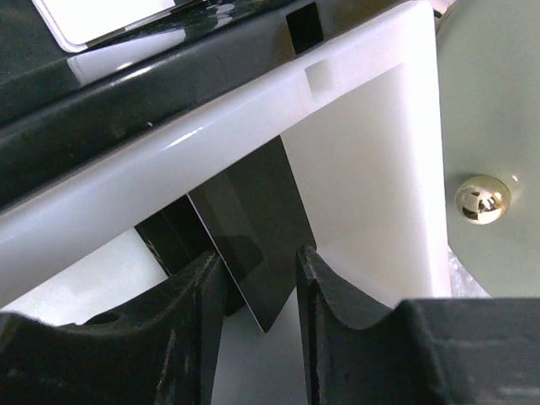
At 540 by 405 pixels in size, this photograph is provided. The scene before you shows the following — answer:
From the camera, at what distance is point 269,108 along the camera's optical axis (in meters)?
0.063

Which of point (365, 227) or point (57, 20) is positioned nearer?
point (57, 20)

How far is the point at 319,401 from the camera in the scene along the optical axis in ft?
0.287

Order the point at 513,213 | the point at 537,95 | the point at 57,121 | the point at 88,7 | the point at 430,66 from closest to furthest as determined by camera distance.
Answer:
1. the point at 57,121
2. the point at 430,66
3. the point at 88,7
4. the point at 537,95
5. the point at 513,213

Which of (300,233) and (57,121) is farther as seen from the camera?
(300,233)

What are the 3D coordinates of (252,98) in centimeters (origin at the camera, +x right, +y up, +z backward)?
(-0.3, 1.7, -6.1)

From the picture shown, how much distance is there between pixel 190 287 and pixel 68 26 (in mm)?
82

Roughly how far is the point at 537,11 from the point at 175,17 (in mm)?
113

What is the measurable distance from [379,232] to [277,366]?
0.067 m

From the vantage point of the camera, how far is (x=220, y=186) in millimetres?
135

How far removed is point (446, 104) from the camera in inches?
6.23

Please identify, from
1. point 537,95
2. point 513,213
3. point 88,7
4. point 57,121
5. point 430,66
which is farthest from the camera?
point 513,213

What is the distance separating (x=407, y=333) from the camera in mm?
37

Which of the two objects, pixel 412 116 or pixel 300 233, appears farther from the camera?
pixel 300 233

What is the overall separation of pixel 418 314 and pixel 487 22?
13.2 cm

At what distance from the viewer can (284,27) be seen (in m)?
0.061

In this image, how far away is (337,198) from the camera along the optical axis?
136mm

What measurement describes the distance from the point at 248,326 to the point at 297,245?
4.3 cm

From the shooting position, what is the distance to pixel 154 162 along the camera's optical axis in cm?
5.5

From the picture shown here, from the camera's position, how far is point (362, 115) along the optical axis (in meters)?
0.099

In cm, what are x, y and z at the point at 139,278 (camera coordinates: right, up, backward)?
(-5.2, -3.1, -14.6)

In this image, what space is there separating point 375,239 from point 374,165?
1.32 inches

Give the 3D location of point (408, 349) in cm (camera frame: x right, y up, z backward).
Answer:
(1.5, -1.6, -3.8)
